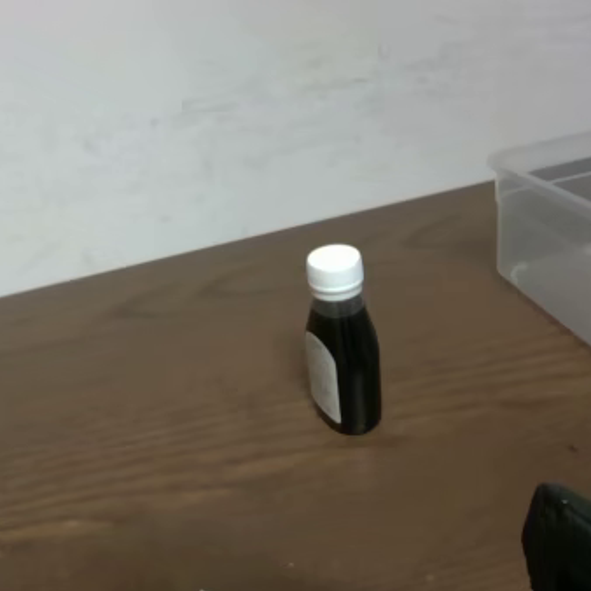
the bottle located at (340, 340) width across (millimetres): 39
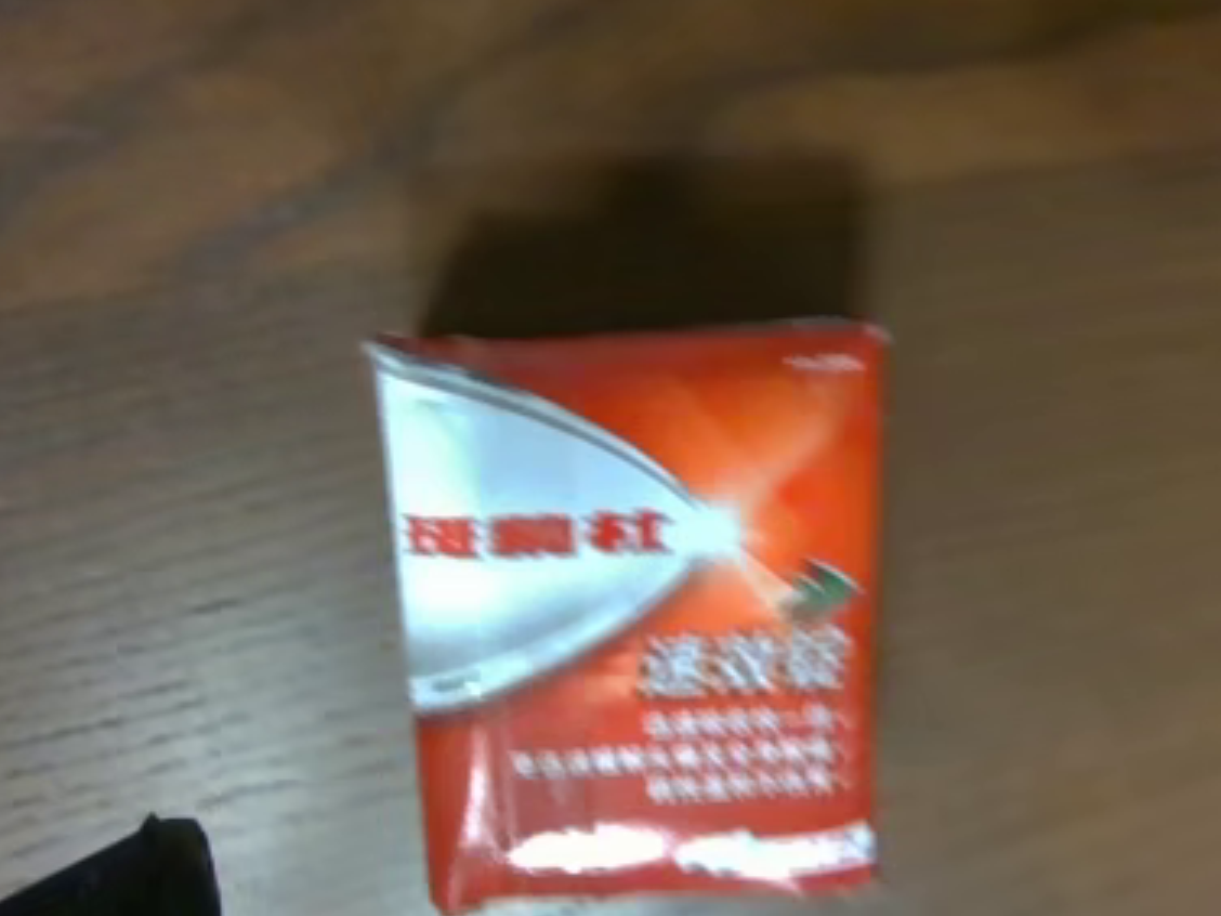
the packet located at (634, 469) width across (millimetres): 67
